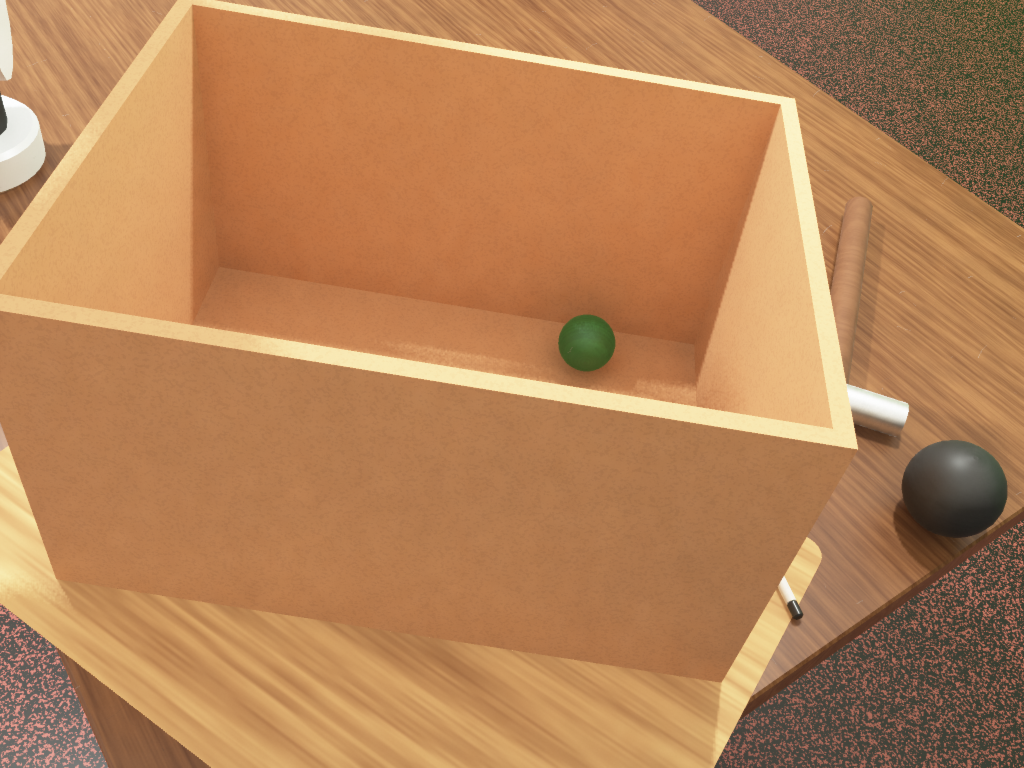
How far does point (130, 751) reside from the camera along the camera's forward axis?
1.769ft

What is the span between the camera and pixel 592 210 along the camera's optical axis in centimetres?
72.7

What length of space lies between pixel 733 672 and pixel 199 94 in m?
0.510

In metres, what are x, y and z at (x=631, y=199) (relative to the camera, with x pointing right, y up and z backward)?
(0.084, 0.130, -0.717)

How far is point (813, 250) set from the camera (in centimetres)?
55.0

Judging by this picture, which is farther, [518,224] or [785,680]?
[518,224]

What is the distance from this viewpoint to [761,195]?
66.6 cm

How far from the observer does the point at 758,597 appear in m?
0.543

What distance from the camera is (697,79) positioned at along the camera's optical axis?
110.9cm

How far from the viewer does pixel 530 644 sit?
601mm

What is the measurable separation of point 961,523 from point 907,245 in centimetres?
35.9

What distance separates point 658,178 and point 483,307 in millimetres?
179

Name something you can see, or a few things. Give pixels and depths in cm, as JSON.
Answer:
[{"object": "ball", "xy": [954, 488], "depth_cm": 66.8}]

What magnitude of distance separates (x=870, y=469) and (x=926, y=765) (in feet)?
2.704

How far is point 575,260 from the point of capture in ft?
2.496

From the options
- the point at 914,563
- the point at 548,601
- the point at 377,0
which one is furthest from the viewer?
the point at 377,0

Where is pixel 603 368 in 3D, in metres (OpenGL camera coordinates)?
(0.070, 0.012, -0.778)

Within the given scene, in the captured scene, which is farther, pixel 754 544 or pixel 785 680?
pixel 785 680
